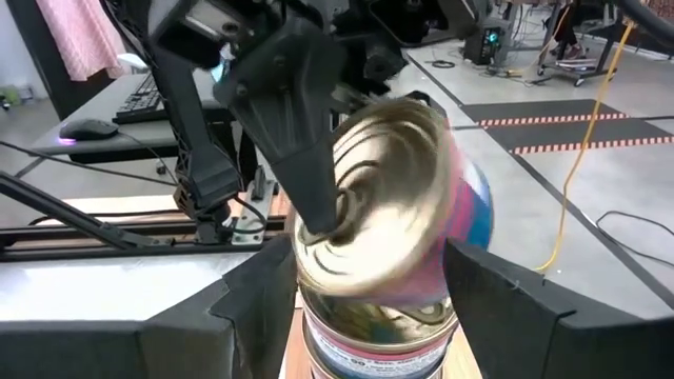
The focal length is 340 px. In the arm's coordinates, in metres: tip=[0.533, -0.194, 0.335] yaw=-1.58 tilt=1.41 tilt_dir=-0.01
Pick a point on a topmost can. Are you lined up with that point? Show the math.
Topmost can: at (395, 215)
Going straight down, the gripper lands at: (372, 278)
Gap right in the image ~ 0.010 m
Gap up in the image ~ 0.020 m
Image right, in the arm's axes = (cos(yaw), sin(yaw)) = (cos(-1.58), sin(-1.58)) = (-0.009, -1.000)
Image up, in the arm's axes = (-sin(yaw), cos(yaw)) = (1.000, -0.009)
Move = gap right * image right + gap up * image up = 0.010 * (-0.009, -1.000) + 0.020 * (1.000, -0.009) = (0.020, -0.010) m
Goal = tip + move = (0.533, -0.194) + (0.020, -0.010) = (0.553, -0.204) m
Length of the move = sqrt(0.020**2 + (-0.010)**2) = 0.022 m
Lined up (within 0.02 m)? 0.022 >= 0.02, so no
